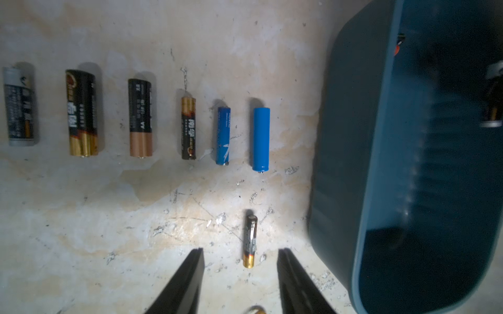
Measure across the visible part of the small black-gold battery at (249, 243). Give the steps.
Real span ≈ 4.6 cm
Edge pixels: (248, 268), (251, 213)
Span in the image = sqrt((251 - 248)^2 + (268 - 213)^2) = 55 px
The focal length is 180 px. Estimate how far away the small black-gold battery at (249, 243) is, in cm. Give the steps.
Distance from the camera = focal length * real span / span in the image = 180 * 4.6 / 55 = 15.1 cm
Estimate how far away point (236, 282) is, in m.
0.165
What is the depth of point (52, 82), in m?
0.112
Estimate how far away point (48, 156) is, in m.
0.116
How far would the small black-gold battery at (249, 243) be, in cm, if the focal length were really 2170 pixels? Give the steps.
Distance from the camera = focal length * real span / span in the image = 2170 * 4.6 / 55 = 181.5 cm
